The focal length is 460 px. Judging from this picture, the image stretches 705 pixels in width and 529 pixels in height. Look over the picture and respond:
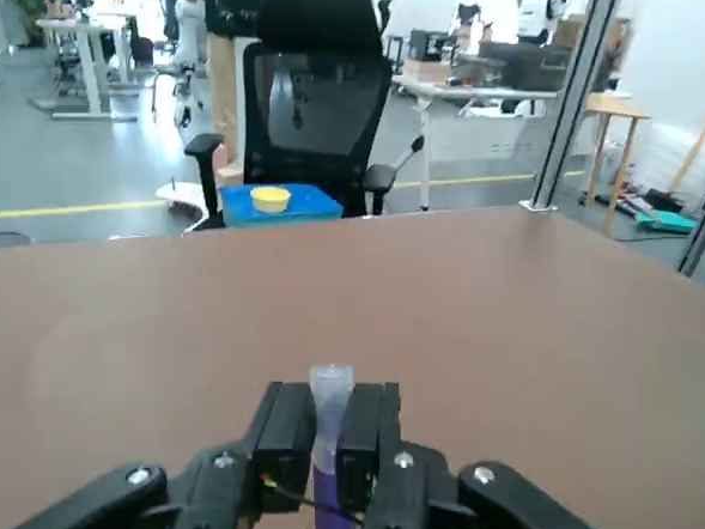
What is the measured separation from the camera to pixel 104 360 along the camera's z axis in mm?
495

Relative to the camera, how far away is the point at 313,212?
1356mm

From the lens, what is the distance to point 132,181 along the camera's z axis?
2864mm

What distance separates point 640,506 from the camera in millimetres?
395

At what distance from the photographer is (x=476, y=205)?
311.0 cm

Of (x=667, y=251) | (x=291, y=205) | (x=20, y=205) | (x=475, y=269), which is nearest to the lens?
(x=475, y=269)

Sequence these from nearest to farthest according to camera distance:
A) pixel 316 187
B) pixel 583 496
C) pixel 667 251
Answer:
pixel 583 496 → pixel 316 187 → pixel 667 251

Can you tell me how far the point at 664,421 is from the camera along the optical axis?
1.582 ft

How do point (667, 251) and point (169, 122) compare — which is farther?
point (169, 122)

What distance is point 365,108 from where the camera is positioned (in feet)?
5.144

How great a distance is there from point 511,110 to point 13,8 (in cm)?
470.2

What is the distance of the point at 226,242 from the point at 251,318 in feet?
0.686

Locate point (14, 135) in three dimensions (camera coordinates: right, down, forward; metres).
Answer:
(-2.495, -0.953, 3.424)

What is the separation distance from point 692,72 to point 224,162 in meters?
3.339

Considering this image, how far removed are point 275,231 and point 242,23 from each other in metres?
1.855

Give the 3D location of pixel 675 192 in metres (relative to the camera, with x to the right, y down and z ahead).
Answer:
(2.413, -0.542, 3.390)

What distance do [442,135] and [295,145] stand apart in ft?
4.339

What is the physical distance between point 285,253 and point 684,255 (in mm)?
1273

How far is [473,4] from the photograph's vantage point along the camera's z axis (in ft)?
14.471

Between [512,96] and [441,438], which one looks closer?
[441,438]

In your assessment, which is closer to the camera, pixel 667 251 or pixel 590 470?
pixel 590 470

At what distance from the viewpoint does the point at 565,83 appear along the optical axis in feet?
2.946

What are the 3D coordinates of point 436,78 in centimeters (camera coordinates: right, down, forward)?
(46.5, -103.5, 255.3)
